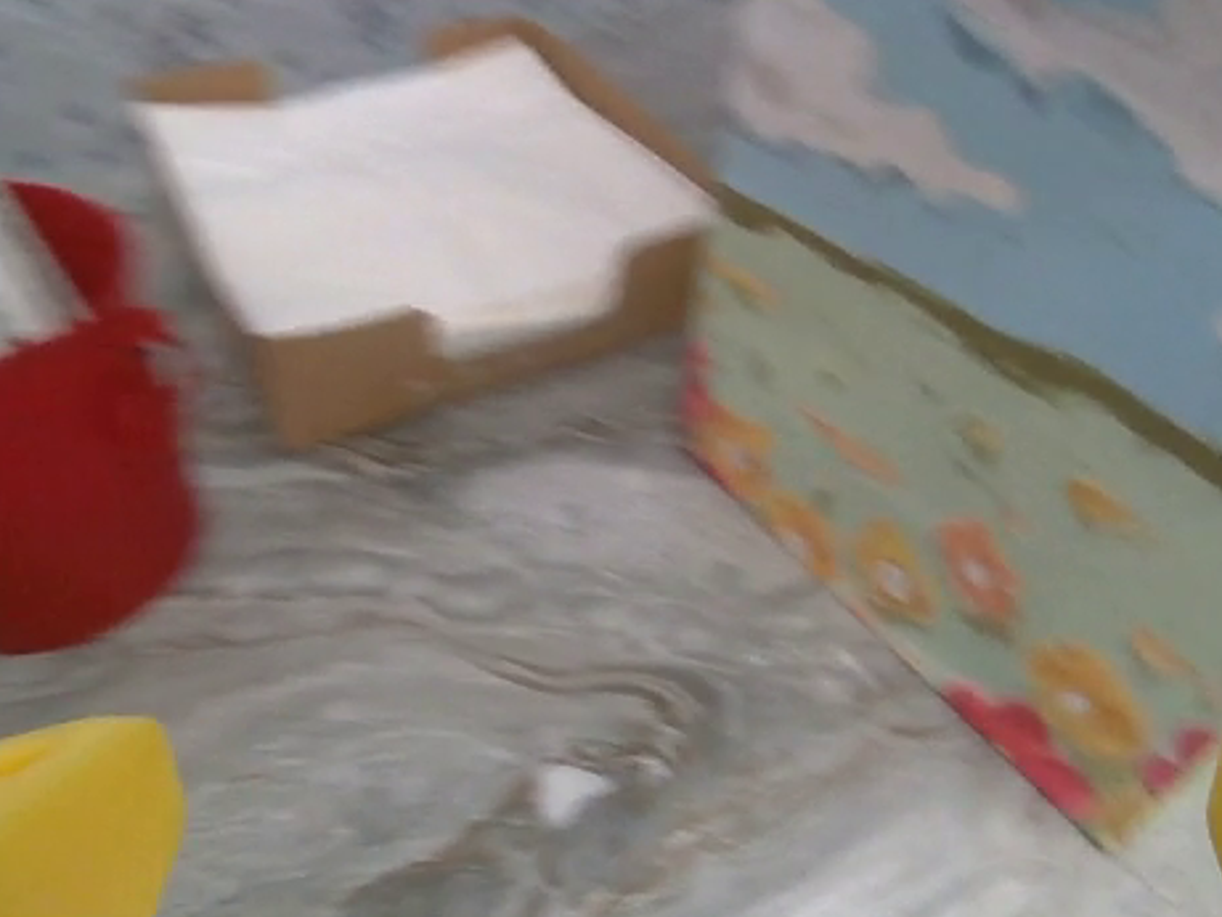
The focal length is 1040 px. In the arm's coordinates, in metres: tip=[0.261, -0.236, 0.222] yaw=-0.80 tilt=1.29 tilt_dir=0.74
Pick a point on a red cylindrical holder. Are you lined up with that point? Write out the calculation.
Red cylindrical holder: pixel (19, 478)
Going straight down, the gripper lands: below the picture
Error right in the picture ≈ -0.171 m
Error up in the picture ≈ 0.147 m
Picture right, in the arm's axes = (cos(yaw), sin(yaw)) = (cos(-0.80), sin(-0.80)) = (0.697, -0.717)
Picture up, in the arm's axes = (-sin(yaw), cos(yaw)) = (0.717, 0.697)
Move = error right · picture right + error up · picture up = -0.171 · (0.697, -0.717) + 0.147 · (0.717, 0.697) = (-0.014, 0.225) m
Goal = tip + move = (0.261, -0.236) + (-0.014, 0.225) = (0.247, -0.011) m
Length of the move = √((-0.014)² + 0.225²) = 0.225 m
Lined up (within 0.02 m)? 0.225 ≥ 0.02, so no
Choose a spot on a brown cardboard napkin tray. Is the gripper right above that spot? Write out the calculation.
Brown cardboard napkin tray: pixel (343, 382)
Going straight down, the gripper lands: below the picture
Error right in the picture ≈ -0.112 m
Error up in the picture ≈ 0.241 m
Picture right, in the arm's axes = (cos(yaw), sin(yaw)) = (cos(-0.80), sin(-0.80)) = (0.697, -0.717)
Picture up, in the arm's axes = (-sin(yaw), cos(yaw)) = (0.717, 0.697)
Move = error right · picture right + error up · picture up = -0.112 · (0.697, -0.717) + 0.241 · (0.717, 0.697) = (0.095, 0.248) m
Goal = tip + move = (0.261, -0.236) + (0.095, 0.248) = (0.356, 0.012) m
Length of the move = √(0.095² + 0.248²) = 0.266 m
Lined up (within 0.02 m)? 0.266 ≥ 0.02, so no
